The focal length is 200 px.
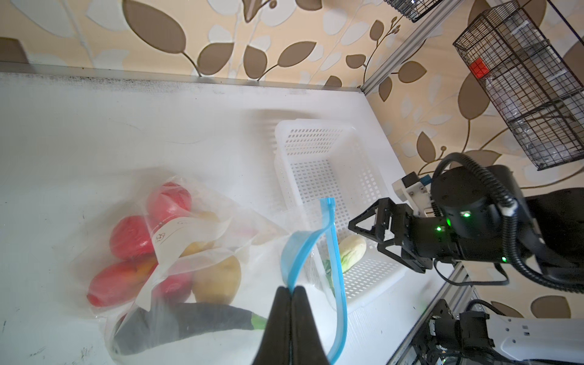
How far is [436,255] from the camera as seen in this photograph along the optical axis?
28.4 centimetres

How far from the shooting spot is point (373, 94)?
880mm

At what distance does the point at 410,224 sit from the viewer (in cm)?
31.2

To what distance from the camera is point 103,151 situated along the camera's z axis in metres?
0.336

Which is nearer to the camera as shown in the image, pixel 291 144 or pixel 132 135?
pixel 132 135

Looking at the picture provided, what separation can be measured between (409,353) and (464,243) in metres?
0.388

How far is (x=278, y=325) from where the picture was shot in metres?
0.071

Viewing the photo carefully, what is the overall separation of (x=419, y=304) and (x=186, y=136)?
2.315 ft

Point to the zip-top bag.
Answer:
(202,249)

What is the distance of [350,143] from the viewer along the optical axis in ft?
1.791

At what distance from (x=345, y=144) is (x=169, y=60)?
0.453m

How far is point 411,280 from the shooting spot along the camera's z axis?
1.879ft

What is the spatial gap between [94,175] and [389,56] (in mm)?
921

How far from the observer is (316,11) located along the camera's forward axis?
480 mm

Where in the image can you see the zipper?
(297, 252)

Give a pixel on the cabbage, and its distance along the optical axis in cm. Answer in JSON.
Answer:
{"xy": [352, 251], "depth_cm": 43.8}

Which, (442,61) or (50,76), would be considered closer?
(50,76)

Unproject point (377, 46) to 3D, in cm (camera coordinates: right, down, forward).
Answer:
(29.1, -42.7, 68.3)

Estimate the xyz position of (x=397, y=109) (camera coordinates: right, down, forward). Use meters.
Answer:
(0.426, -0.272, 0.813)
